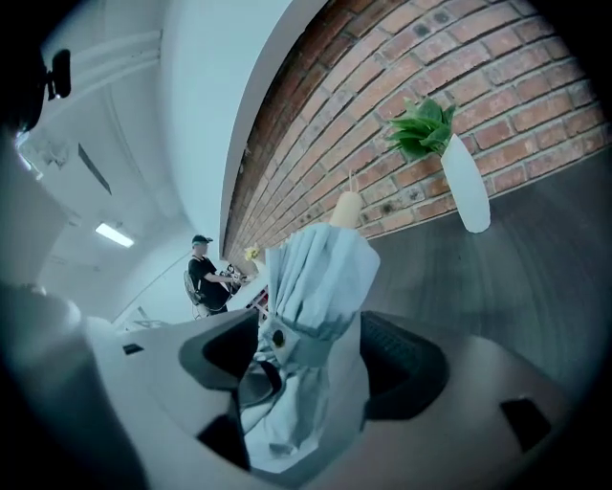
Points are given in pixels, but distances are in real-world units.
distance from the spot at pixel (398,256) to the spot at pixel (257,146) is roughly 0.742m
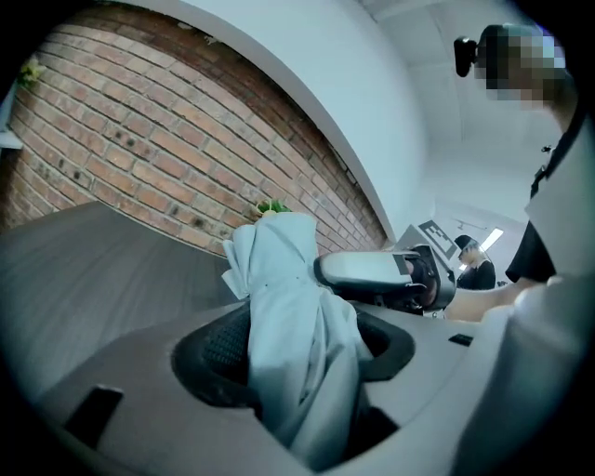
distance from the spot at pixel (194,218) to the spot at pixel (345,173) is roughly 0.776m
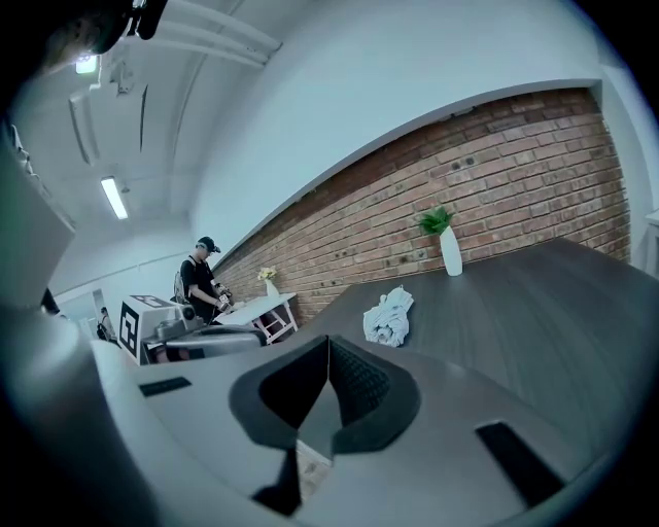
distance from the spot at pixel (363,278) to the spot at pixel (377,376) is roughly 0.915m
